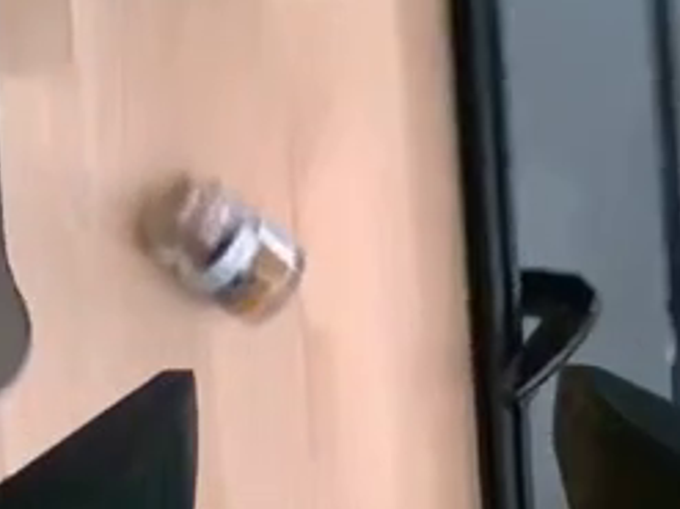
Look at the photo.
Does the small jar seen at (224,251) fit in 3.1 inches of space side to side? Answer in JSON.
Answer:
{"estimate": true}
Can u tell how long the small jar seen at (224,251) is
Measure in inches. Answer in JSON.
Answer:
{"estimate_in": 2.8}
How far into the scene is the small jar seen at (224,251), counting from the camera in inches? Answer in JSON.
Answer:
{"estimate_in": 14.0}
